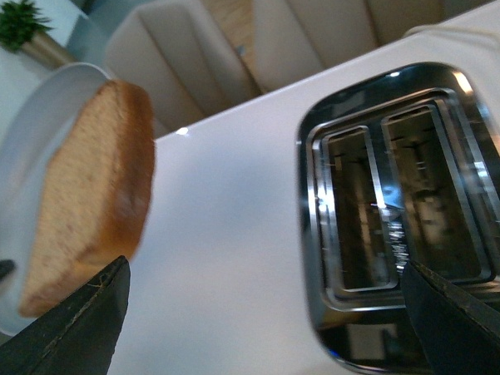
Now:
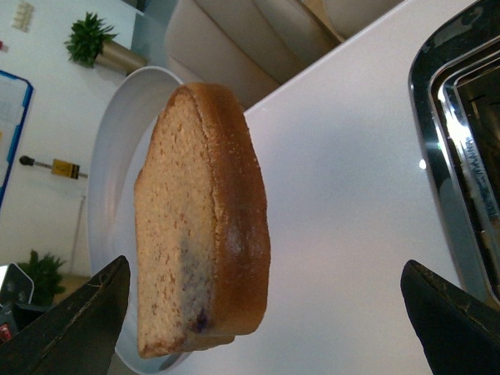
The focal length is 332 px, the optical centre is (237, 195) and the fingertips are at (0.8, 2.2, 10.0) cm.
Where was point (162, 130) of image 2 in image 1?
[87, 113]
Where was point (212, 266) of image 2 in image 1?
[106, 206]
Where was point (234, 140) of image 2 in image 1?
[141, 124]
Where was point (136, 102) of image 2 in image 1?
[62, 95]
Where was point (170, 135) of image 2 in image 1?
[93, 117]
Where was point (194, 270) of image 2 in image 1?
[90, 214]
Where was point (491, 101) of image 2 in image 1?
[348, 159]
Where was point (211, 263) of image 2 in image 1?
[105, 204]
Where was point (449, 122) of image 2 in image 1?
[318, 168]
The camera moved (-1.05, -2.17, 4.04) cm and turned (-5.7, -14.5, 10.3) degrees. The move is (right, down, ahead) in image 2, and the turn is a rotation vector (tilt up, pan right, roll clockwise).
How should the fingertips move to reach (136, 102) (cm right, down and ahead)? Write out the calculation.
In image 1: (62, 95)
Lens distortion: small
Without the rotation = (62, 95) rotated by (5.7, 14.5, -10.3) degrees = (139, 94)
Disparity in y = 94 - 102 = -8 px, too small to triangulate
Depth by eye: about 25.0 cm
Right of the camera = (x - centre x) * depth / focal length = (136 - 237) * 25.0 / 332 = -7.6 cm
Down from the camera = (y - centre y) * depth / focal length = (102 - 195) * 25.0 / 332 = -7.0 cm
Offset = (right, down, depth) - fingertips = (-7.6, -7.0, 25.0) - (0.8, 2.2, 10.0) = (-8.4, -9.2, 15.0) cm
Between the fingers? no
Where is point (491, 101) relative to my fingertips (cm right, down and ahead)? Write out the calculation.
In image 1: (348, 159)
Lens distortion: small
Without the rotation = (348, 159) rotated by (5.7, 14.5, -10.3) degrees = (442, 88)
Disparity in x = 442 - 491 = -49 px
Pixels from centre = 442 - 237 = 205 px
Depth = (focal length * move right - pixels from centre * move ahead) / disparity = (332 * (-1.05) - 205 * 4.04) / (-49) = (-348.6 - 828.2) / (-49) = -1176.8 / (-49) = 24.0 cm
Right of the camera: about 18.5 cm
Down from the camera: about -7.0 cm
Offset = (right, down, depth) - fingertips = (18.5, -7.0, 24.0) - (0.8, 2.2, 10.0) = (17.7, -9.2, 14.0) cm
Between the fingers? no
